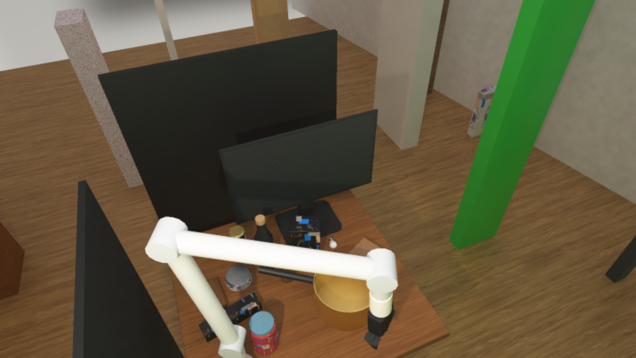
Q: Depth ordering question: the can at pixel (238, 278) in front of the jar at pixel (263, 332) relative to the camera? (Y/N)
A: N
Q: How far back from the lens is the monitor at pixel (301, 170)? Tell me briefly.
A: It's 133 cm away.
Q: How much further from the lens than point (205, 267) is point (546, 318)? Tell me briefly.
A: 81 cm.
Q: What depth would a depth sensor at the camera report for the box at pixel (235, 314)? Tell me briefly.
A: That's 121 cm.
